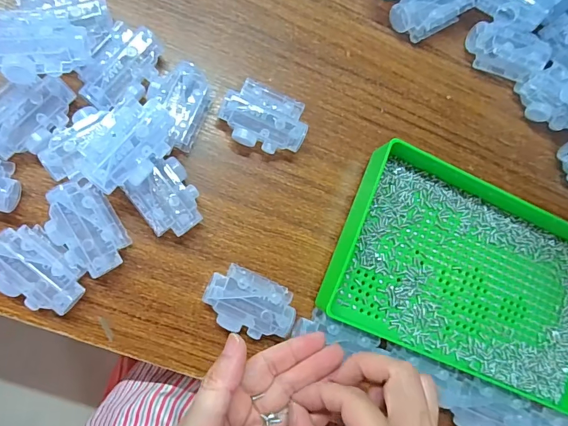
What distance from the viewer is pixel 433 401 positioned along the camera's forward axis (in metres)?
0.25

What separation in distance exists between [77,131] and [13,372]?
35.76 inches

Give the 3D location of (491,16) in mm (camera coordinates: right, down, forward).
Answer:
(179, -172, 372)

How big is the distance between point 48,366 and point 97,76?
0.93m

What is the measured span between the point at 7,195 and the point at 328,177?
0.25 m

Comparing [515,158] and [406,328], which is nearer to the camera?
[406,328]

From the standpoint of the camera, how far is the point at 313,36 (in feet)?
1.17

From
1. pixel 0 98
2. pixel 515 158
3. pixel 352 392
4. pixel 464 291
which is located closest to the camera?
pixel 352 392

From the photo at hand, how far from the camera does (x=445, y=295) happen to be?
358 mm

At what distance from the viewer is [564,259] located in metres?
0.39

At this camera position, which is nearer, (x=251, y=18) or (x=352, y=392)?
(x=352, y=392)

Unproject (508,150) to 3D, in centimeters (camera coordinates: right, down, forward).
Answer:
(20.6, -5.8, 39.8)

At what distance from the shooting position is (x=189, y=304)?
1.037ft

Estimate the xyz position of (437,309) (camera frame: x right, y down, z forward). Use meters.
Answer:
(0.128, 0.081, 0.354)

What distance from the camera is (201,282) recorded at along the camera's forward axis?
0.32 m

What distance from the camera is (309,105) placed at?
35.1cm

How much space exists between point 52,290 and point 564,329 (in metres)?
0.42

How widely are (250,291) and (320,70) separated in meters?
0.20

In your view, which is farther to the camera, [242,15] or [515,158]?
[515,158]

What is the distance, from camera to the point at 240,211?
1.087 ft

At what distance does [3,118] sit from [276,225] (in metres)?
0.22

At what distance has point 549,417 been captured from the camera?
0.35 m

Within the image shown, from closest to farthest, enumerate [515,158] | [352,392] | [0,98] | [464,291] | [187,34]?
[352,392] < [0,98] < [187,34] < [464,291] < [515,158]
